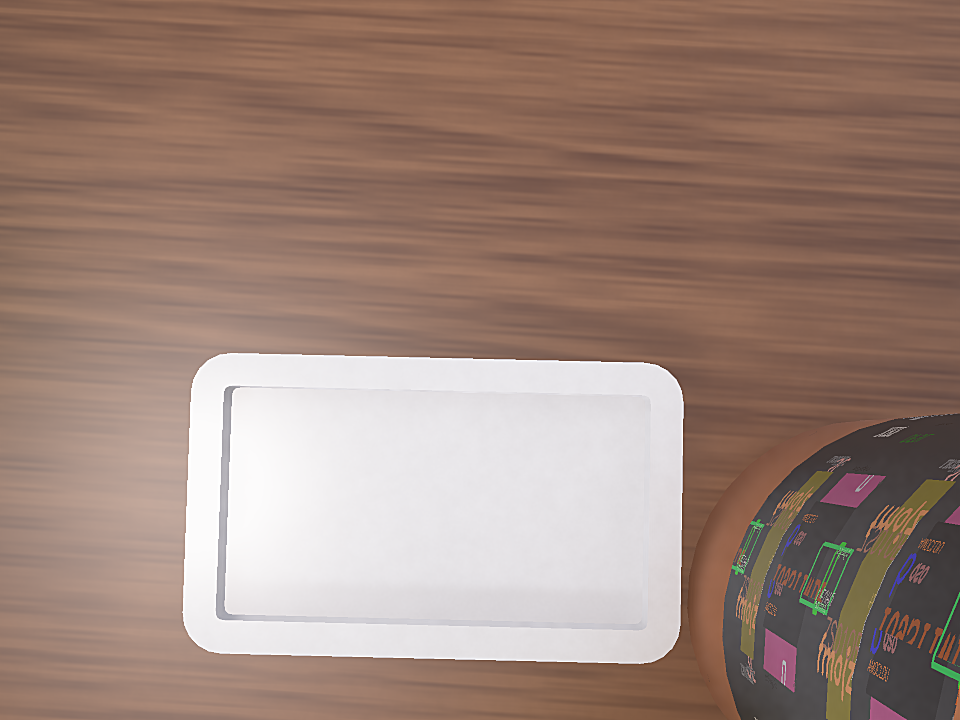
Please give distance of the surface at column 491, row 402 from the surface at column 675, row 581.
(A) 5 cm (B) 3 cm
(A) 5 cm

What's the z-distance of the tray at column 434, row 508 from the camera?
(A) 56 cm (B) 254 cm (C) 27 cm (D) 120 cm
(C) 27 cm

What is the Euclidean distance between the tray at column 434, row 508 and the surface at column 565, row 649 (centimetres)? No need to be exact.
4 cm

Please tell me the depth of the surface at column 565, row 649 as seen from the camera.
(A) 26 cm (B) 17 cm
(A) 26 cm

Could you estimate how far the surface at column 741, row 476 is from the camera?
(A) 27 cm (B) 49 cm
(A) 27 cm

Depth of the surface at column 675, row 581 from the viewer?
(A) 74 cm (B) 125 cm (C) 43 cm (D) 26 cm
(D) 26 cm

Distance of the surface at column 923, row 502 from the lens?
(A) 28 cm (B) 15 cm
(B) 15 cm

